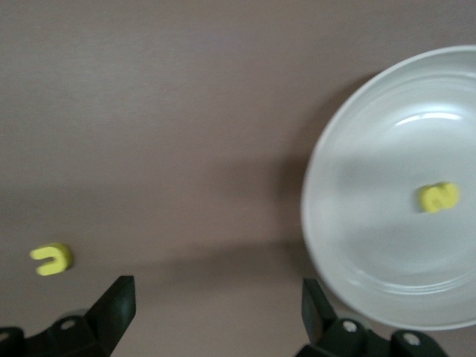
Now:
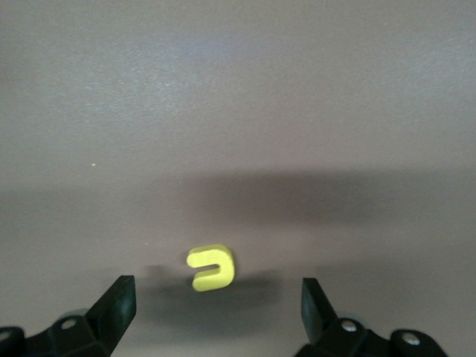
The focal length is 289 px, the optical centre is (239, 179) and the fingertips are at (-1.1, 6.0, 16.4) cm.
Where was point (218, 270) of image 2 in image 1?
[54, 261]
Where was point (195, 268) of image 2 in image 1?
[38, 259]
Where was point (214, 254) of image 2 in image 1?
[50, 250]
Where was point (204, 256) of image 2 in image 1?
[43, 251]
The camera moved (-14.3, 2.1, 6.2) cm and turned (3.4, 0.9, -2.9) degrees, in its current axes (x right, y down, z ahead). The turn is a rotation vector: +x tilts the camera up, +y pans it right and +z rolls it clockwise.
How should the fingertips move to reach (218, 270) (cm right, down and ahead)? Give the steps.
Match in image 1: (54, 261)
Lens distortion: small
Without the rotation = (54, 261) rotated by (-3.4, -0.9, 2.9) degrees = (40, 271)
Parallax in x = 40 - 218 = -178 px
Pixels from centre = 40 - 239 = -199 px
Depth = (focal length * move right - pixels from centre * move ahead) / parallax = (289 * (-14.3) - (-199) * 6.2) / (-178) = (-4132.7 - (-1233.8)) / (-178) = -2898.9 / (-178) = 16.3 cm
Right of the camera = (x - centre x) * depth / focal length = (218 - 239) * 16.3 / 289 = -1.2 cm
Down from the camera = (y - centre y) * depth / focal length = (270 - 179) * 16.3 / 289 = 5.1 cm
Offset = (right, down, depth) - fingertips = (-1.2, 5.1, 16.3) - (-1.1, 6.0, 16.4) = (-0.1, -0.9, -0.1) cm
Would closing now pinch that exact spot? yes
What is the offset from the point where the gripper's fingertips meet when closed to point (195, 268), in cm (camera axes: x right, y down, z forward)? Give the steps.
Match in image 1: (38, 259)
Lens distortion: small
Without the rotation = (38, 259) rotated by (-3.4, -0.9, 2.9) degrees = (23, 268)
Parallax in x = 23 - 195 = -172 px
Pixels from centre = 23 - 239 = -216 px
Depth = (focal length * move right - pixels from centre * move ahead) / parallax = (289 * (-14.3) - (-216) * 6.2) / (-172) = (-4132.7 - (-1339.2)) / (-172) = -2793.5 / (-172) = 16.2 cm
Right of the camera = (x - centre x) * depth / focal length = (195 - 239) * 16.2 / 289 = -2.5 cm
Down from the camera = (y - centre y) * depth / focal length = (268 - 179) * 16.2 / 289 = 5.0 cm
Offset = (right, down, depth) - fingertips = (-2.5, 5.0, 16.2) - (-1.1, 6.0, 16.4) = (-1.4, -1.0, -0.2) cm
Would closing now pinch that exact spot? maybe
